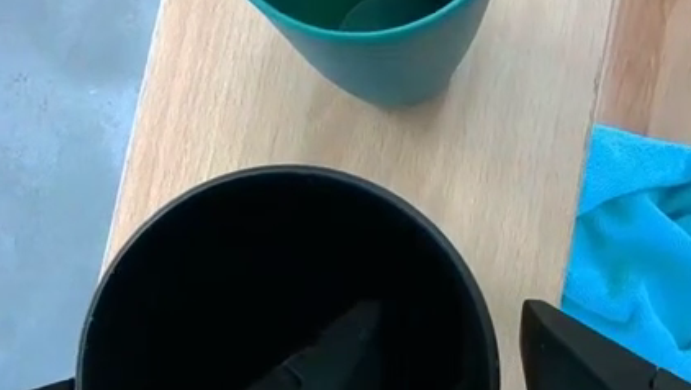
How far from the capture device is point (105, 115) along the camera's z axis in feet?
4.00

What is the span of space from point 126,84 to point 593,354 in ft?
4.18

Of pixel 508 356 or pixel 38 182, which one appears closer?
pixel 508 356

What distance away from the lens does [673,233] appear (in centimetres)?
28.7

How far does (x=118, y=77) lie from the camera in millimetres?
1224

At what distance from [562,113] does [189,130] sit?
0.16 meters

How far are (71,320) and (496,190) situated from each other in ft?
3.91

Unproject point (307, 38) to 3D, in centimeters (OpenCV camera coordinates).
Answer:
(-0.9, -3.9, 13.8)

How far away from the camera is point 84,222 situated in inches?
47.39

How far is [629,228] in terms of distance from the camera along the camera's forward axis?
295 mm

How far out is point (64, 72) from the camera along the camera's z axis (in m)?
1.25

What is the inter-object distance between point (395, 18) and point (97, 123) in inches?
44.38

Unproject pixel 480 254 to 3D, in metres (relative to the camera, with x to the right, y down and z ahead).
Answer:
(0.058, 0.026, 0.220)

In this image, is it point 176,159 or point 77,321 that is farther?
point 77,321

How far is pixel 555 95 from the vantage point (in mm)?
221

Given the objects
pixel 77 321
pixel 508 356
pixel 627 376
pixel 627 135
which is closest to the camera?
pixel 627 376

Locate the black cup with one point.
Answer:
(287, 343)

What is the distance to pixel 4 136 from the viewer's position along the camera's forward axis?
125.4cm
